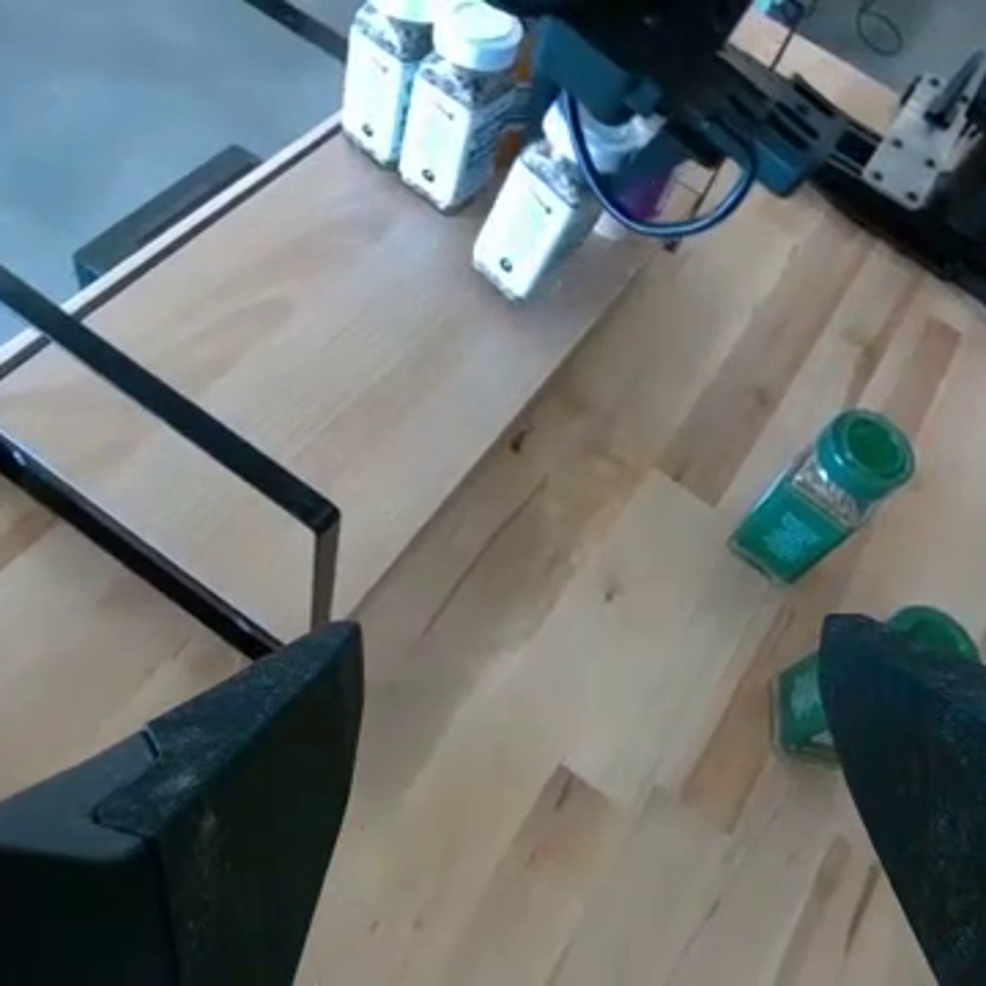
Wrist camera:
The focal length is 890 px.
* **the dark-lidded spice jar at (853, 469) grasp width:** 44 millimetres
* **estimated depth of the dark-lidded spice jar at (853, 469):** 416 millimetres
